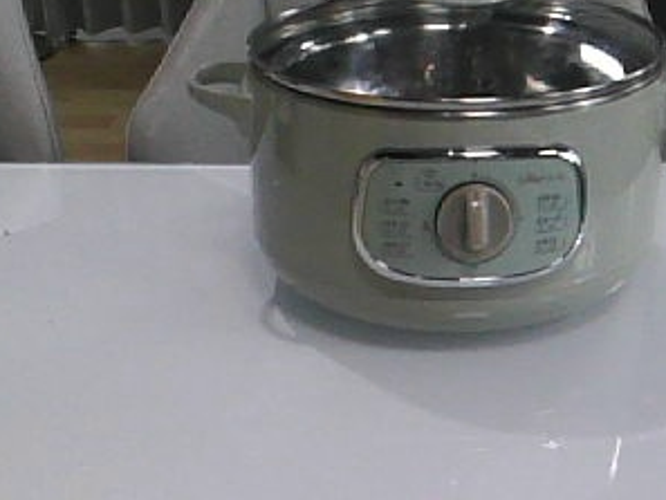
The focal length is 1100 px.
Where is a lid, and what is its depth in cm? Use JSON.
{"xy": [474, 43], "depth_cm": 61.9}
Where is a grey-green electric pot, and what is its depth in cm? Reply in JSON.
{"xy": [454, 128], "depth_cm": 54.4}
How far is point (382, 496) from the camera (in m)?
0.509
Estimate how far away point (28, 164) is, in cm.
87.5
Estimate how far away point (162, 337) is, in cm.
64.1
